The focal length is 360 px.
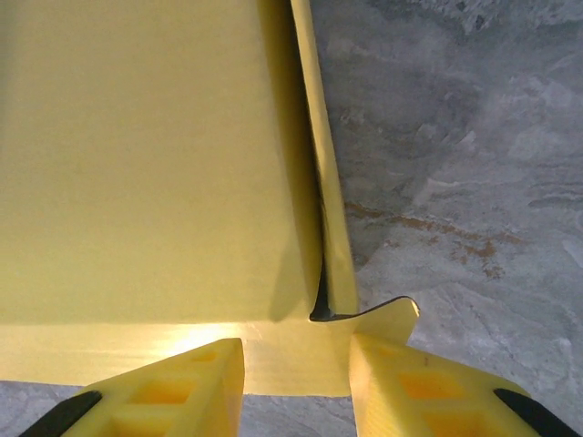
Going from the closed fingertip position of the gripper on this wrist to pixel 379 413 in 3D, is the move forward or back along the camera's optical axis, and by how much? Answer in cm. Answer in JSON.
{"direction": "back", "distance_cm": 2.8}

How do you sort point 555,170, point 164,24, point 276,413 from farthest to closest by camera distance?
point 276,413, point 164,24, point 555,170

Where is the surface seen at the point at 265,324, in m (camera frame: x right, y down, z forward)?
(-0.008, 0.032, 0.109)

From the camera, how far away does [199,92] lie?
116 millimetres

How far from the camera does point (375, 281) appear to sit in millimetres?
118

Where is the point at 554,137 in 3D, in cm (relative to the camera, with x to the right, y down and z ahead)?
(7.0, -2.2, 9.5)

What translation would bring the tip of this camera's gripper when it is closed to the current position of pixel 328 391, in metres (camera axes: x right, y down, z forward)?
(0.010, 0.019, 0.018)

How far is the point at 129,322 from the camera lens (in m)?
0.124

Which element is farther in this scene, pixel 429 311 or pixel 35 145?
pixel 35 145

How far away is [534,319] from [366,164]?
6.8 centimetres

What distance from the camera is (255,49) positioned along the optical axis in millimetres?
109

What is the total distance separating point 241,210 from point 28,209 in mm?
92

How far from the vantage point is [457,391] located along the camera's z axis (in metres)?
0.065

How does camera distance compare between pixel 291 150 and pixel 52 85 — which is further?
pixel 52 85

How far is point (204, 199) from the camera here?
0.113 meters

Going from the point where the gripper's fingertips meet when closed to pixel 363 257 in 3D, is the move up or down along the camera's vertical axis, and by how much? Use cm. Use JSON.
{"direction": "up", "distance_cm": 2.3}

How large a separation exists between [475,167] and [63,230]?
0.143 meters

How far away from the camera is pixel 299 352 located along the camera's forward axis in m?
0.108

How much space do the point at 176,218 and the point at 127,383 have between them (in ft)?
0.191

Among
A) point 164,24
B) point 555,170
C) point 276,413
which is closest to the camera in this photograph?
point 555,170

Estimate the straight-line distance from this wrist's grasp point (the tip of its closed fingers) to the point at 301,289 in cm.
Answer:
1.8

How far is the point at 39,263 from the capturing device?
135 mm

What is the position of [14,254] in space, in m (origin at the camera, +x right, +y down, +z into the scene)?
(-0.109, 0.014, 0.138)

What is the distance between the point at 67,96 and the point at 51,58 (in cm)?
1.8

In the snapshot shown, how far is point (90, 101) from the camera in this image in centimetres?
13.1

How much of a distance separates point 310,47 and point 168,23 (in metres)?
0.052

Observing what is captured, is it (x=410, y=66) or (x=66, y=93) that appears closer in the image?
(x=410, y=66)
